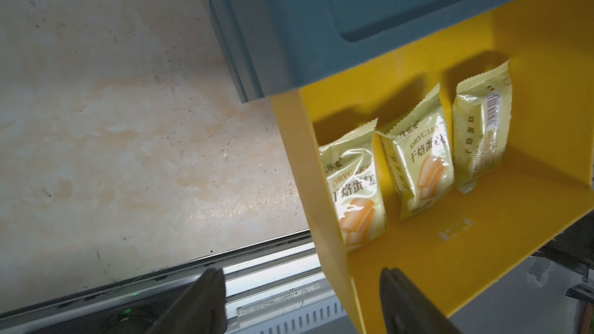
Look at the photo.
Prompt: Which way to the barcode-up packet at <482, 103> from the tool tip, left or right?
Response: right

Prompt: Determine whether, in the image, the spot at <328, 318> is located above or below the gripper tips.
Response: below

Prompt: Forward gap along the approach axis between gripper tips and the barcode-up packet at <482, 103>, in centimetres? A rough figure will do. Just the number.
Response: 10

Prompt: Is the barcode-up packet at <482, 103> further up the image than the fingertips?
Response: yes

